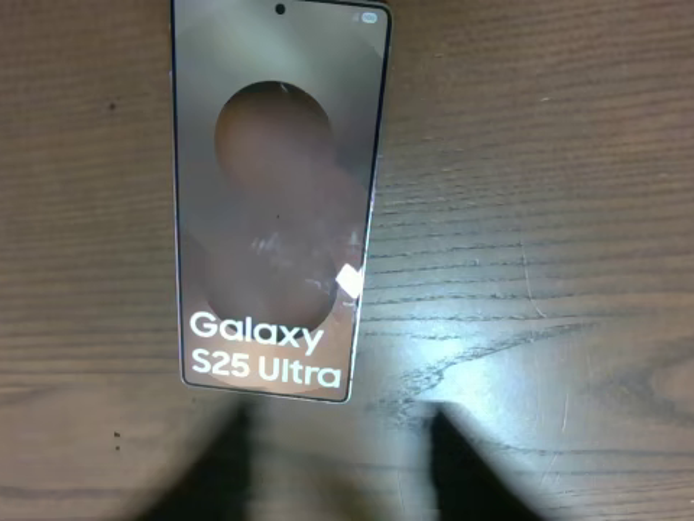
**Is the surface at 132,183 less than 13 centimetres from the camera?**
no

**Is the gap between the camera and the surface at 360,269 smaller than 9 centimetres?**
no

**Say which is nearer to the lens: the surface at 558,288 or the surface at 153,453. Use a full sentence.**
Depth-wise, of the surface at 558,288 and the surface at 153,453, the nearer is the surface at 558,288.

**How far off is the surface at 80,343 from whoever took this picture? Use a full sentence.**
In this image, the depth of the surface at 80,343 is roughly 21.6 centimetres.

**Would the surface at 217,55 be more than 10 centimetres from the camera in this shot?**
yes

